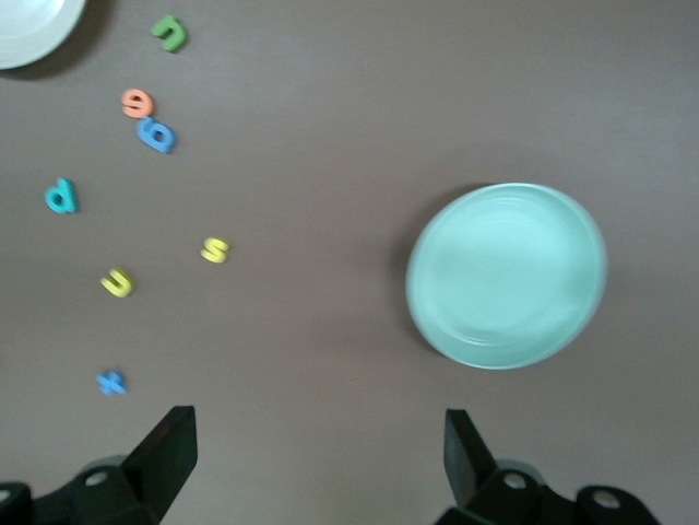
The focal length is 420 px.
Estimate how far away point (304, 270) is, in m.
0.449
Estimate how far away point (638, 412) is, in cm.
50.1
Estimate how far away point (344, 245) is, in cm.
44.2
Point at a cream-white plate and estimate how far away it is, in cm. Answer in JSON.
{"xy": [35, 26], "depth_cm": 37.6}
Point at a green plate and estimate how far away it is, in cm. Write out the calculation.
Pixel: (506, 278)
Endpoints: (406, 275), (605, 275)
Apparent size = 605 - 406 = 199 px
Physical size ≈ 20.3 cm
Depth = focal length × physical size / apparent size = 420 × 20.3 / 199 = 42.8 cm
